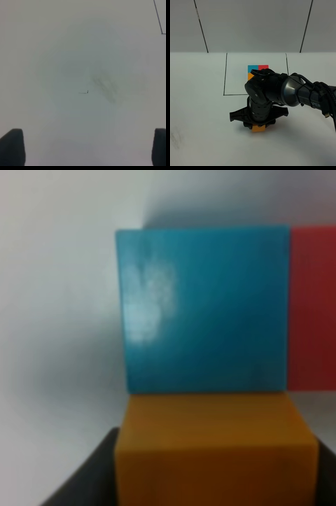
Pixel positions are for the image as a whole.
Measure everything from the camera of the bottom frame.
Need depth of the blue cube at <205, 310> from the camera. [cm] About 10.2 cm.
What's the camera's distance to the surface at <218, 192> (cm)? Around 12.9 cm.
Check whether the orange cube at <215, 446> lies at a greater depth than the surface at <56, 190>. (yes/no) no
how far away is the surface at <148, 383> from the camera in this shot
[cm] That's 10.7 cm.
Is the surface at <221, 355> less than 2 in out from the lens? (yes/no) no
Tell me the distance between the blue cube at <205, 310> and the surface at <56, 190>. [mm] Approximately 79 mm.
